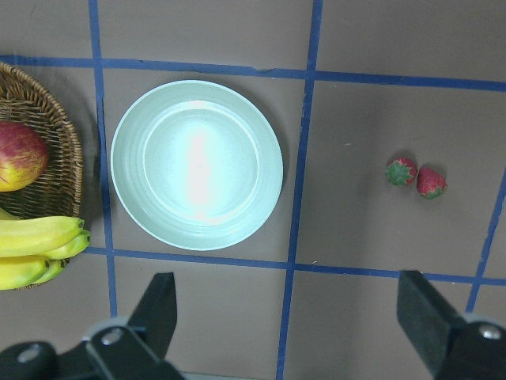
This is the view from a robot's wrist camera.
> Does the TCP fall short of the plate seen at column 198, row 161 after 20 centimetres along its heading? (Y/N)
Y
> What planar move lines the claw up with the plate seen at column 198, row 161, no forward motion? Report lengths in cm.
9.0 to the left and 1.3 up
